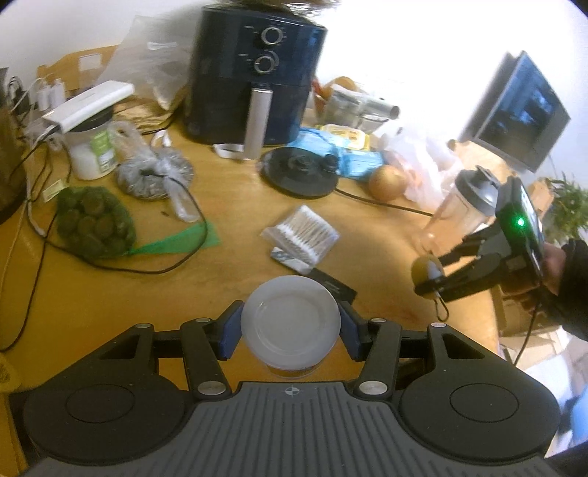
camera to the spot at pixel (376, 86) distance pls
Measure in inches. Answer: 28.1 inches.
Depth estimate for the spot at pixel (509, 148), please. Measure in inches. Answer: 42.3 inches.
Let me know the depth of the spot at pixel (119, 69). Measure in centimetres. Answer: 42.0 centimetres.
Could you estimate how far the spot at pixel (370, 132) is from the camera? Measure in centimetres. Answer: 64.2 centimetres.
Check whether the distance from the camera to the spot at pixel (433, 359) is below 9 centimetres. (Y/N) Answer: Y.
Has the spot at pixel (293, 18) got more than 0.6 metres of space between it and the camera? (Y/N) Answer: N.
